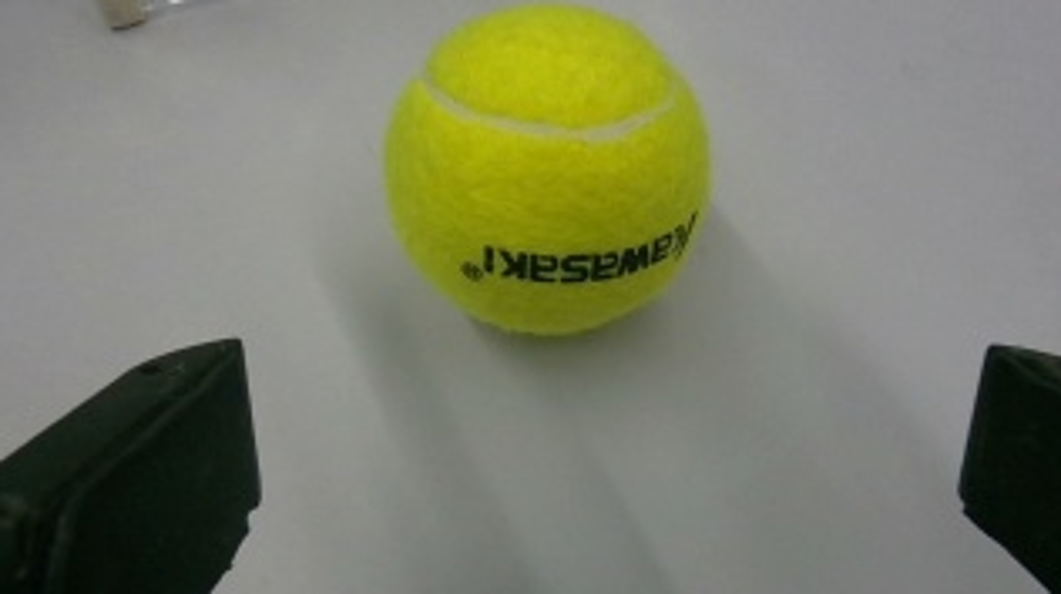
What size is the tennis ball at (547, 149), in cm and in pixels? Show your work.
Physical size: about 6.1 cm
Edge pixels: (547, 5), (547, 333)
Size in pixels = 333 - 5 = 328 px
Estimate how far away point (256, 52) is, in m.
0.210
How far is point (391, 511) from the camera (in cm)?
15.2
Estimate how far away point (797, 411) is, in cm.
16.5
